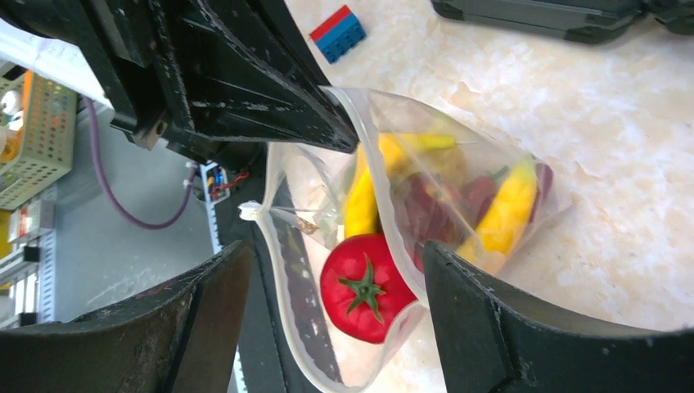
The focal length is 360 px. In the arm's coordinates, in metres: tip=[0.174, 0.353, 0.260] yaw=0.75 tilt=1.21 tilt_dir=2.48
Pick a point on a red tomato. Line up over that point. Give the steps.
Red tomato: at (367, 294)
Going straight down, the gripper lands at: (396, 273)
Offset right in the image ≈ -0.020 m
Offset up in the image ≈ -0.014 m
Image right, in the arm's axes = (cos(yaw), sin(yaw)) = (cos(0.75), sin(0.75)) = (0.732, 0.682)
Image up, in the arm's axes = (-sin(yaw), cos(yaw)) = (-0.682, 0.732)
Move = offset right × image right + offset up × image up = -0.020 × (0.732, 0.682) + (-0.014) × (-0.682, 0.732) = (-0.005, -0.024) m
Goal = tip + move = (0.174, 0.353) + (-0.005, -0.024) = (0.169, 0.329) m
Distance to move = √((-0.005)² + (-0.024)²) = 0.025 m
Already lined up (within 0.02 m)? 0.025 ≥ 0.02, so no
